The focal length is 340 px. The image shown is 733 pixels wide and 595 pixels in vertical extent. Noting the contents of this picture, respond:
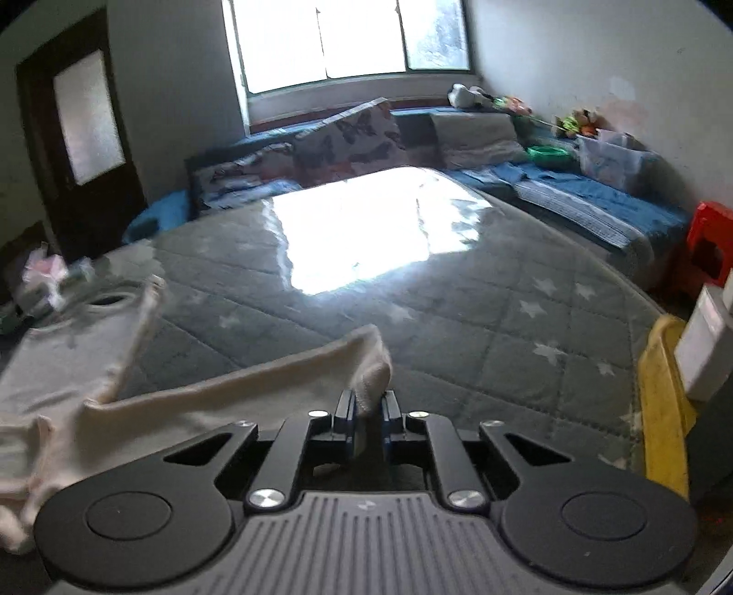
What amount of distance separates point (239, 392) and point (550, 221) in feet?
5.28

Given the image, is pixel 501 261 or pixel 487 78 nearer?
pixel 501 261

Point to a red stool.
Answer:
(710,247)

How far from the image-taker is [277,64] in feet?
7.11

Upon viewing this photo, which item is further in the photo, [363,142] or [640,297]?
[363,142]

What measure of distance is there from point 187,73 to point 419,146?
161.1cm

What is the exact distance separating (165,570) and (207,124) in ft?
7.61

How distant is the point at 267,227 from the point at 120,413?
0.34 m

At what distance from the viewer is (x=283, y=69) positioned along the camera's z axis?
2207mm

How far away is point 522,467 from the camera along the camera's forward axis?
63mm

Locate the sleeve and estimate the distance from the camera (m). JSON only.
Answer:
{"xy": [220, 389], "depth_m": 0.173}

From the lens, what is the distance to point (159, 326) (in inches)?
10.94

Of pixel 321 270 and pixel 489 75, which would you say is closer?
pixel 321 270

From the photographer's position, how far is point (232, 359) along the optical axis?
22.6 centimetres

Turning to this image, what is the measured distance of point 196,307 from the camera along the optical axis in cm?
29.3

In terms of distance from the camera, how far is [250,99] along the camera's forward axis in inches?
85.30

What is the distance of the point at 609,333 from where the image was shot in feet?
0.63

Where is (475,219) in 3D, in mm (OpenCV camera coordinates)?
(125, -112, 368)

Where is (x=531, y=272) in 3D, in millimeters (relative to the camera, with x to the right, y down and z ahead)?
(141, -38, 266)
